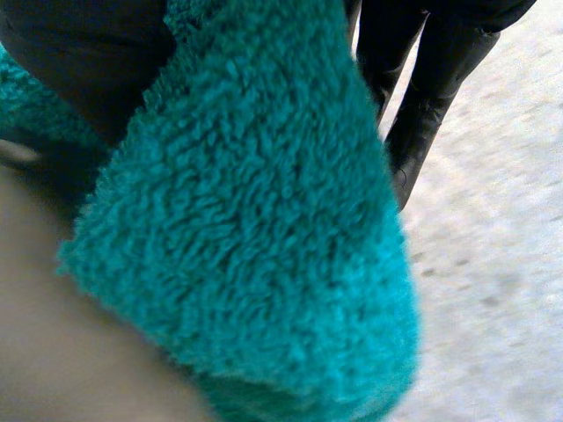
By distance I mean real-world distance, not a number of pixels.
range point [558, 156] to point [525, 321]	201 mm.
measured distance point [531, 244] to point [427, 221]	121 mm.
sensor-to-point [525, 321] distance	394 mm.
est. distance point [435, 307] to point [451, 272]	46 mm.
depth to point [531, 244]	404 mm.
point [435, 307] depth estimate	409 mm.
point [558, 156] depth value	412 mm.
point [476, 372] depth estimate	394 mm.
